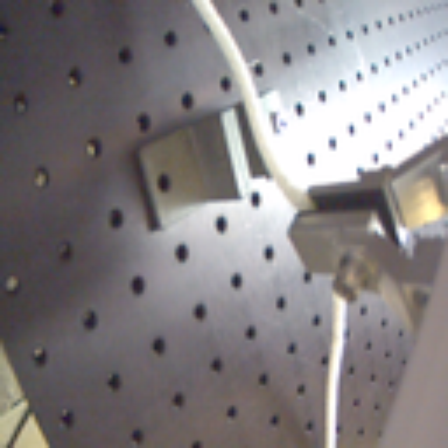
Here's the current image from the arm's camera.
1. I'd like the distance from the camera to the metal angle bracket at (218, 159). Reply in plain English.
The distance from the camera to the metal angle bracket at (218, 159) is 161 millimeters.
